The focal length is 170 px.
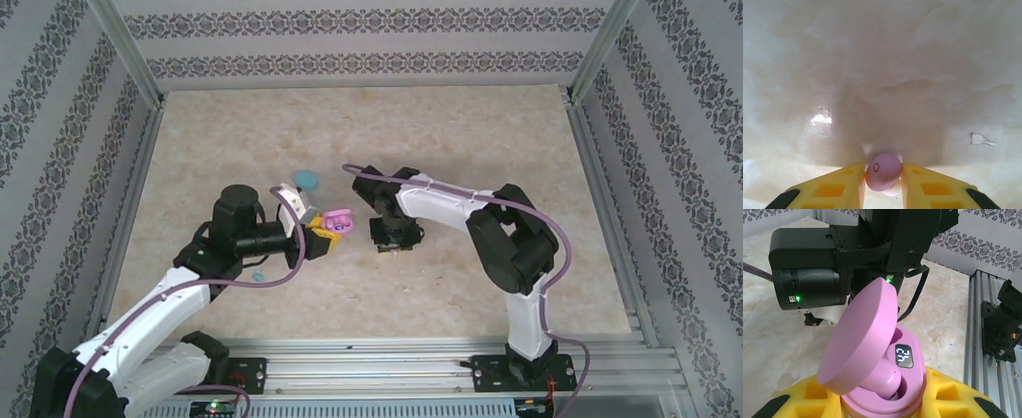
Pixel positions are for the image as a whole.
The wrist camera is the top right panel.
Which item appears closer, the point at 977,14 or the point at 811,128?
the point at 977,14

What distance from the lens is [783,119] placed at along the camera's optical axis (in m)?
0.08

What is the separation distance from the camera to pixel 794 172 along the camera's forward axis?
10.0cm

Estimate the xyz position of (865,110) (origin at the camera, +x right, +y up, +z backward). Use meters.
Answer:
(-0.008, -0.002, -0.082)

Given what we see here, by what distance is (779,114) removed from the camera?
0.08 metres

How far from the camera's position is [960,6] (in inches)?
2.50

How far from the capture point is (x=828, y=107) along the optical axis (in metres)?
0.08

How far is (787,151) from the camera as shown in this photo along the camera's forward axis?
0.305 ft

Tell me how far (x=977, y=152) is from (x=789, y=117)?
0.327 feet

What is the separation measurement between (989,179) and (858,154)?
0.08m

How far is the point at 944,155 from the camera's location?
9.4 centimetres

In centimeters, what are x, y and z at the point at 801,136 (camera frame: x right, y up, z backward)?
(-4.2, -1.6, -8.9)

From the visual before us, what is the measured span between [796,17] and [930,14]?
51mm

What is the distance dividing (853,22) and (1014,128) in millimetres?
92

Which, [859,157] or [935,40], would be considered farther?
[859,157]

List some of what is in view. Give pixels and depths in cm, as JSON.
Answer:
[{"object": "table", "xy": [917, 65], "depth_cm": 7.3}]

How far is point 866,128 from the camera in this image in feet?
0.28
